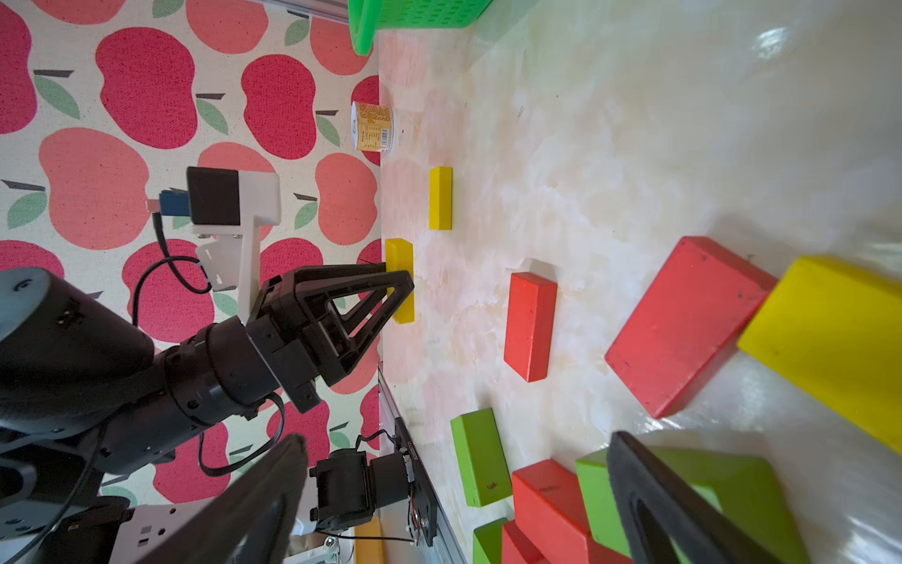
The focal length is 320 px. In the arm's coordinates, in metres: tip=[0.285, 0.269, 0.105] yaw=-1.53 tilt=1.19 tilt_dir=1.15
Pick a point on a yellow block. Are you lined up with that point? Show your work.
Yellow block: at (825, 330)
Going straight down, the gripper lands at: (640, 403)
Offset right in the image ≈ 0.050 m
Offset up in the image ≈ 0.037 m
Image right, in the arm's axes = (cos(yaw), sin(yaw)) = (cos(-1.53), sin(-1.53)) = (0.041, -0.999)
Image up, in the arm's axes = (-sin(yaw), cos(yaw)) = (0.999, 0.041)
Move = offset right * image right + offset up * image up = 0.050 * (0.041, -0.999) + 0.037 * (0.999, 0.041) = (0.039, -0.048) m
Goal = tip + move = (0.285, 0.269) + (0.039, -0.048) = (0.324, 0.221) m
Distance to move = sqrt(0.039^2 + (-0.048)^2) = 0.062 m
Lined up (within 0.02 m)? 0.062 >= 0.02, so no
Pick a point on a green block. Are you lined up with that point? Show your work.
Green block: at (480, 461)
Going straight down, the gripper lands at: (640, 403)
Offset right in the image ≈ -0.126 m
Offset up in the image ≈ -0.093 m
Image right, in the arm's axes = (cos(yaw), sin(yaw)) = (cos(-1.53), sin(-1.53)) = (0.041, -0.999)
Image up, in the arm's axes = (-sin(yaw), cos(yaw)) = (0.999, 0.041)
Move = offset right * image right + offset up * image up = -0.126 * (0.041, -0.999) + (-0.093) * (0.999, 0.041) = (-0.098, 0.122) m
Goal = tip + move = (0.285, 0.269) + (-0.098, 0.122) = (0.187, 0.391) m
Distance to move = sqrt((-0.098)^2 + 0.122^2) = 0.156 m
Lined up (within 0.02 m)? 0.156 >= 0.02, so no
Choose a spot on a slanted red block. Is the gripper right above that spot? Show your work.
Slanted red block: at (674, 343)
Going straight down, the gripper lands at: (640, 403)
Offset right in the image ≈ 0.012 m
Offset up in the image ≈ 0.026 m
Image right, in the arm's axes = (cos(yaw), sin(yaw)) = (cos(-1.53), sin(-1.53)) = (0.041, -0.999)
Image up, in the arm's axes = (-sin(yaw), cos(yaw)) = (0.999, 0.041)
Move = offset right * image right + offset up * image up = 0.012 * (0.041, -0.999) + 0.026 * (0.999, 0.041) = (0.026, -0.011) m
Goal = tip + move = (0.285, 0.269) + (0.026, -0.011) = (0.311, 0.258) m
Distance to move = sqrt(0.026^2 + (-0.011)^2) = 0.028 m
Lined up (within 0.02 m)? 0.028 >= 0.02, so no
